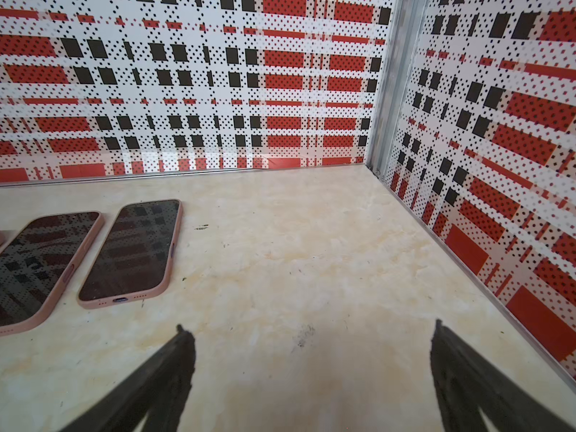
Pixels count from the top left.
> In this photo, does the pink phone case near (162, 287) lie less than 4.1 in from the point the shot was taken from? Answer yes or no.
No.
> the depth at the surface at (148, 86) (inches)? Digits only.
16.4
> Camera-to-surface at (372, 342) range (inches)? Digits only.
8.2
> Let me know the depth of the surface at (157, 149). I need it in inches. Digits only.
18.6
